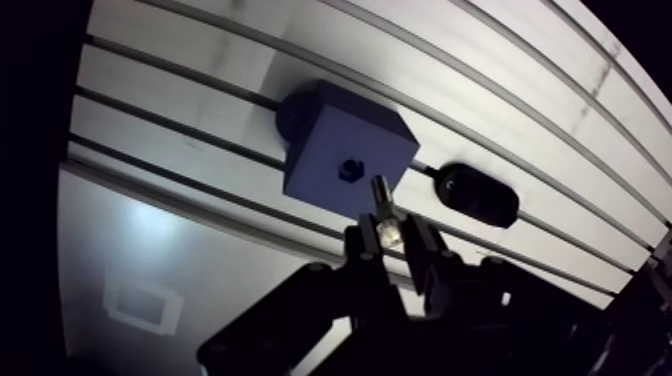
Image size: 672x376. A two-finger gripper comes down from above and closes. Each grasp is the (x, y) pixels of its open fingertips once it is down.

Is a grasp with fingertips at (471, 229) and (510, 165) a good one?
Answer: Yes

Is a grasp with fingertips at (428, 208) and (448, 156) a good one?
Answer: No

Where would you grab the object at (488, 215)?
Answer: [[474, 228], [506, 165]]

